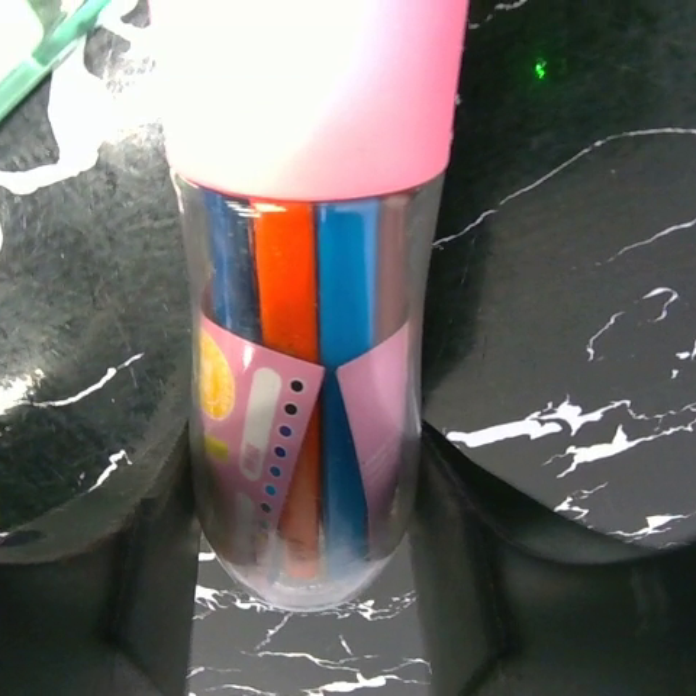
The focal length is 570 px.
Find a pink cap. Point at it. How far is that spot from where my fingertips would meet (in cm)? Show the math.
Where the fingertips would meet: pixel (307, 428), depth ~ 14.9 cm
Pink cap: pixel (300, 100), depth ~ 7.1 cm
Forward = object depth - fingertip depth = 7.1 - 14.9 = -7.8 cm
Right of the fingertips ~ 0.0 cm
Down from the fingertips ~ -5.1 cm
Distance = sqrt(forward**2 + right**2 + down**2) = sqrt((-7.8)**2 + 0.0**2 + (-5.1)**2) = 9.3 cm
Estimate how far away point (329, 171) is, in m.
0.076
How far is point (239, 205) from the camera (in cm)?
8.0
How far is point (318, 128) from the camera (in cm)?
7.3
